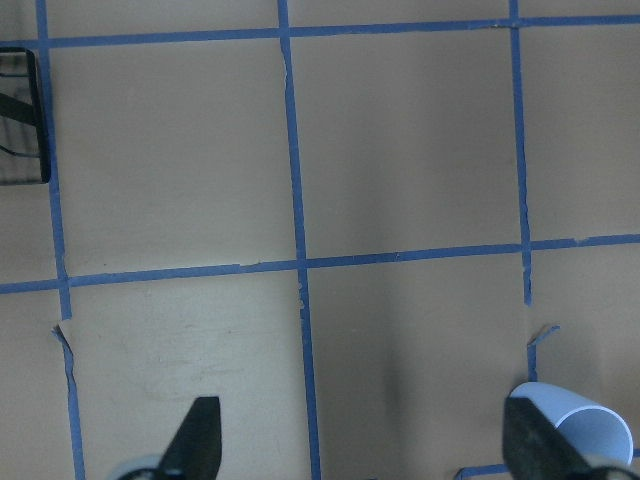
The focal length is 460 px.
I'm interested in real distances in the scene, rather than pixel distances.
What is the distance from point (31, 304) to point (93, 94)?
221mm

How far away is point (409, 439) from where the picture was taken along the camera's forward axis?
499 mm

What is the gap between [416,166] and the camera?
48.7 centimetres

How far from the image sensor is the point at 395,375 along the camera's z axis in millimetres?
495

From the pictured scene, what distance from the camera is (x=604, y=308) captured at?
0.507 metres

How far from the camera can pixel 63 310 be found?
46.9cm

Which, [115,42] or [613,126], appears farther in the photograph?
[613,126]

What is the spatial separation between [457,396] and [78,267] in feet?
1.375

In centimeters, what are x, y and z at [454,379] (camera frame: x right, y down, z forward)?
(14.0, 15.2, 50.0)

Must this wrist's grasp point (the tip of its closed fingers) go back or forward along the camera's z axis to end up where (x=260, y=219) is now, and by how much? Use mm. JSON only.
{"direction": "forward", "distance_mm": 318}

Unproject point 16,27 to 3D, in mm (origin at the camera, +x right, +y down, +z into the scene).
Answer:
(-304, -209, 453)

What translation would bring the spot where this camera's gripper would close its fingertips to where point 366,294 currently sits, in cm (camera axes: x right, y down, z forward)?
(3.3, 0.0, 32.9)

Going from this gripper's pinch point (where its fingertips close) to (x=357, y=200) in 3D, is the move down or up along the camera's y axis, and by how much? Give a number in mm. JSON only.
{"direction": "up", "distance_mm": 99}

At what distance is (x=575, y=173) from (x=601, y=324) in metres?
0.169

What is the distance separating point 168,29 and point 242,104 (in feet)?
0.340

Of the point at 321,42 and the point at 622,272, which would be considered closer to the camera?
the point at 321,42

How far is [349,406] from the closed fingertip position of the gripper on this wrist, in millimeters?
354

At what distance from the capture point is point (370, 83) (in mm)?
480

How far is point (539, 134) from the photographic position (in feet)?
1.622

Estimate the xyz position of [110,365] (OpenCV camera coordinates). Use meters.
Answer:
(-0.220, 0.130, 0.474)

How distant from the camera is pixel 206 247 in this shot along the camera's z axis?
47.6cm

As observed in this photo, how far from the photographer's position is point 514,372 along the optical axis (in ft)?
1.652

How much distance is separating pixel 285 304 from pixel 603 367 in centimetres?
35.8

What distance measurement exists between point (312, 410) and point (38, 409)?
281mm
